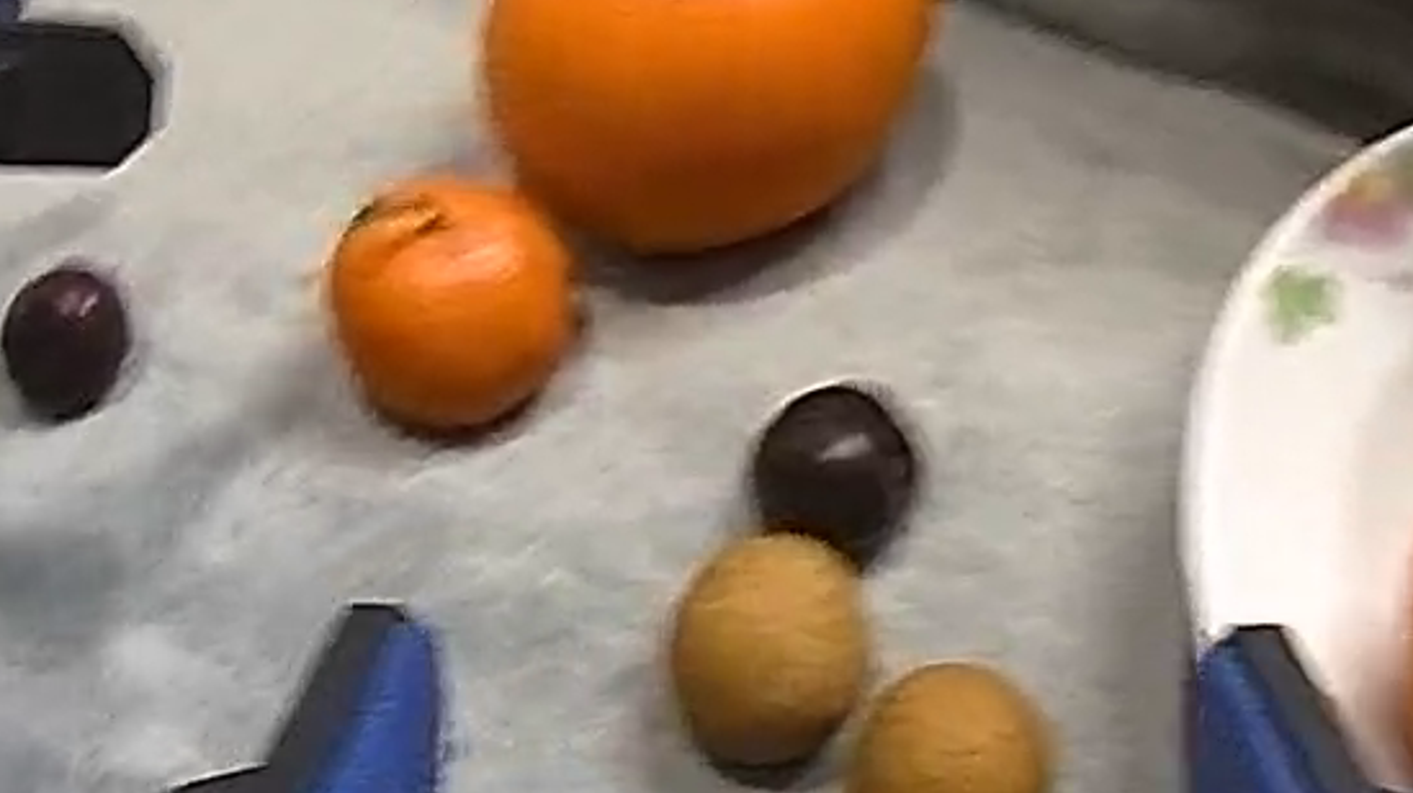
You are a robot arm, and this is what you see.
If a scanner read this picture from top to bottom, which of the tiny orange fruit seen at 449,287 or the dark fruit seen at 835,462 would get scanned last?
a: the dark fruit
b: the tiny orange fruit
a
To decrease the gap between the tiny orange fruit seen at 449,287 and the dark fruit seen at 835,462 by moving only the tiny orange fruit seen at 449,287, do I sweep it left or right in the image?
a: left
b: right
b
With the photo rotated by one half turn, is the dark fruit seen at 835,462 to the left or right of the tiny orange fruit seen at 449,287?
a: left
b: right
a
Taking image rows numbered from the bottom, is the row of the dark fruit seen at 835,462 minus the row of the tiny orange fruit seen at 449,287 positive or negative?
a: negative
b: positive
a
